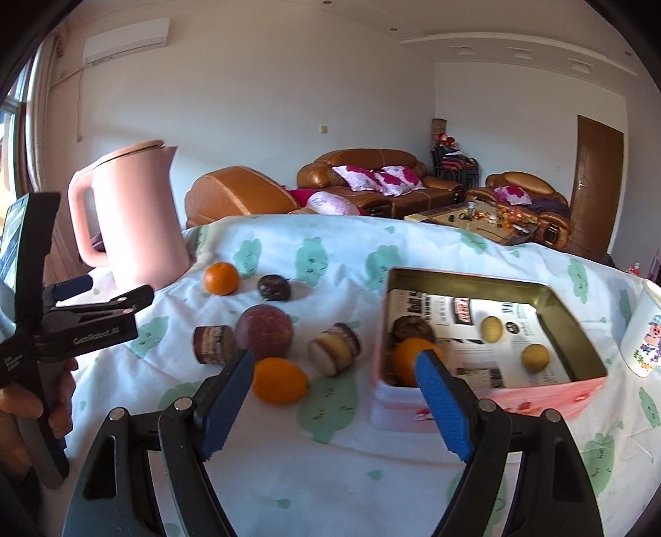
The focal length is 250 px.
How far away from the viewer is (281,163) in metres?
2.39

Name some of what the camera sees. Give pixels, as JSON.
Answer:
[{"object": "tin", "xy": [570, 321]}]

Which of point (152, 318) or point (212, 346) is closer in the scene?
point (212, 346)

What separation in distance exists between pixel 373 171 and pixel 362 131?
0.66 metres

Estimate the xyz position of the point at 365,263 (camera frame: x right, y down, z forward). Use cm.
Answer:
(3.8, -2.5, 30.2)

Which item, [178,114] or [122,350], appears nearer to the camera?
[122,350]

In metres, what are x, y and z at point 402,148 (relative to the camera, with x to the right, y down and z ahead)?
(1.056, -2.089, 3.390)

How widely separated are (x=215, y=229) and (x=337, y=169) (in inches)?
90.40

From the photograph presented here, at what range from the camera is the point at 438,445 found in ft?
0.44

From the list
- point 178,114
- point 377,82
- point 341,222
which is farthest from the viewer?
point 377,82

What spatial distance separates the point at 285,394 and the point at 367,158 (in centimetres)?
305.2

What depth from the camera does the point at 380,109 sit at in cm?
285.2

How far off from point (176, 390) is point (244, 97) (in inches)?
101.42

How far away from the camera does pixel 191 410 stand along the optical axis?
64mm

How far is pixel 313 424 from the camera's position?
15.6cm

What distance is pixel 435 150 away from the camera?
3.52 m

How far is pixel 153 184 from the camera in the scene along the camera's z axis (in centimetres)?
26.5

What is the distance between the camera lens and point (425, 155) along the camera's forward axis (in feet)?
12.41
